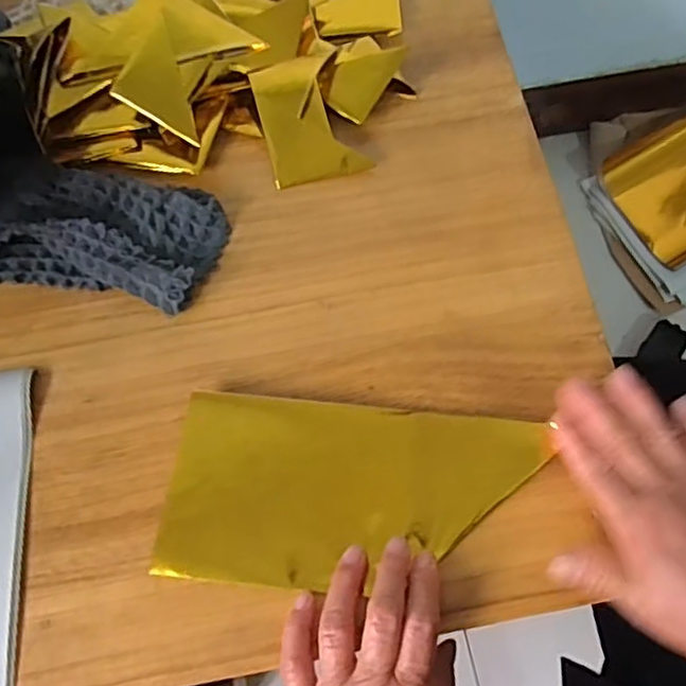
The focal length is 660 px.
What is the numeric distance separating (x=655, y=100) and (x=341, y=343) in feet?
2.827

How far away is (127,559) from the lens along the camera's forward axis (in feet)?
1.338

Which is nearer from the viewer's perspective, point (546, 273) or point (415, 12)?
point (546, 273)

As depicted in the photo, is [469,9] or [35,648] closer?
[35,648]

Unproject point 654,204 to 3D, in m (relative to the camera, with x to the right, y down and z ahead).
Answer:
(0.477, -0.213, 0.963)

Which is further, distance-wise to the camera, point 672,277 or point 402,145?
point 672,277

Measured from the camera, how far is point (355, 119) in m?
0.508

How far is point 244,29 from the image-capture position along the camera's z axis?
1.636ft

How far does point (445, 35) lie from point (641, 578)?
43.7 centimetres

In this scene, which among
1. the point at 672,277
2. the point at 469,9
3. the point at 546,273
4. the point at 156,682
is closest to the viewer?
the point at 156,682

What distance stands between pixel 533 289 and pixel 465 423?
4.26 inches

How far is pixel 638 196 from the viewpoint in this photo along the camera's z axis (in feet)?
3.158

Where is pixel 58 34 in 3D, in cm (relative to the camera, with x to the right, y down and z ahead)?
(-20.5, -22.5, 49.0)

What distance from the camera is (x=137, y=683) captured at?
0.385 metres

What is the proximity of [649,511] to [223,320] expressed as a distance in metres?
0.290

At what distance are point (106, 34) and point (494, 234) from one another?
0.323 m

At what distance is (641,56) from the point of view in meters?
0.921

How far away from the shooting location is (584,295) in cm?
44.1

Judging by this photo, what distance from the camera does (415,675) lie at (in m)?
0.348

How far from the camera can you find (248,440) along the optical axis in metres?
0.410

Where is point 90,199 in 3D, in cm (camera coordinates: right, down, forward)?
(-18.1, -10.5, 49.4)

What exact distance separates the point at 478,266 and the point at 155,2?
31.4 centimetres

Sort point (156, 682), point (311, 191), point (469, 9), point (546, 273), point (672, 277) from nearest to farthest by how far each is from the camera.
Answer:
point (156, 682)
point (546, 273)
point (311, 191)
point (469, 9)
point (672, 277)
